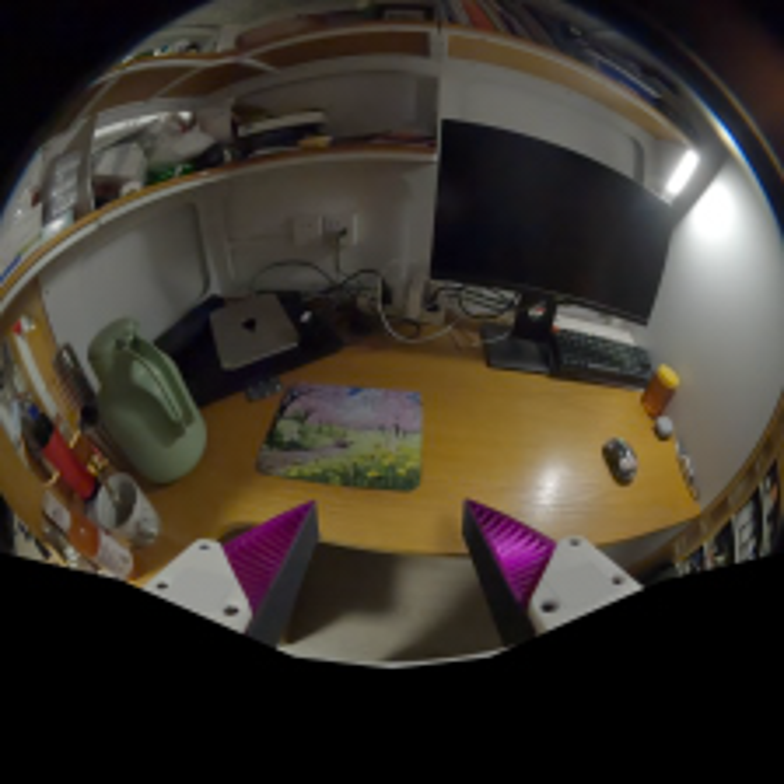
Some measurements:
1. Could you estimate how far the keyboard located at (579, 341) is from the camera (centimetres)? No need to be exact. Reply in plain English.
The camera is separated from the keyboard located at (579, 341) by 66 centimetres.
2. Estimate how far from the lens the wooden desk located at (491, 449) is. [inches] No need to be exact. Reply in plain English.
Looking through the camera, the wooden desk located at (491, 449) is about 20 inches away.
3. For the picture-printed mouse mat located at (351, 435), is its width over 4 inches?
yep
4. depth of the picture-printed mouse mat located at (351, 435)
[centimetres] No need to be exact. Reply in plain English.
The estimated depth of the picture-printed mouse mat located at (351, 435) from the camera is 51 centimetres.
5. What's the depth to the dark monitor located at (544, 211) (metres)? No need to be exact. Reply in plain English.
The dark monitor located at (544, 211) lies at roughly 0.45 metres from the camera.
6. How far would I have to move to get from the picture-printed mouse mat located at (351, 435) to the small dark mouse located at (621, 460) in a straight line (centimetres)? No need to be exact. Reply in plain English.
A straight line from the picture-printed mouse mat located at (351, 435) to the small dark mouse located at (621, 460) would be 51 centimetres long.
